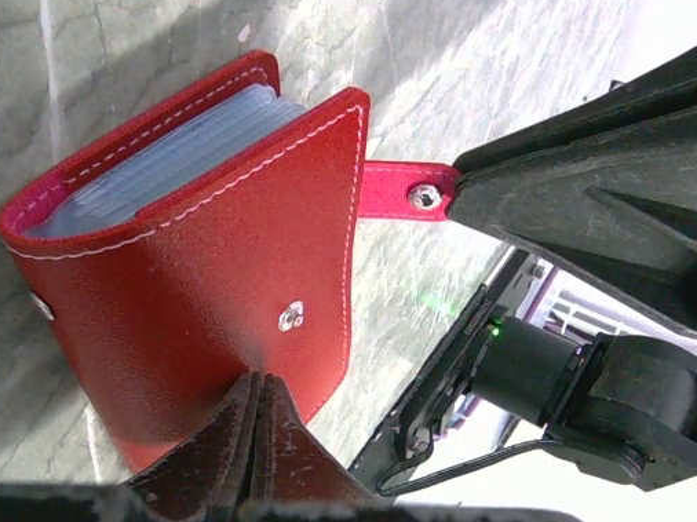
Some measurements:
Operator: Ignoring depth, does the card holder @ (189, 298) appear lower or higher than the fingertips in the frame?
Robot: The card holder @ (189, 298) is higher in the frame.
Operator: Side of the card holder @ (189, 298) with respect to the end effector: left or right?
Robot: To grasp the card holder @ (189, 298), the jaws have to slide left.
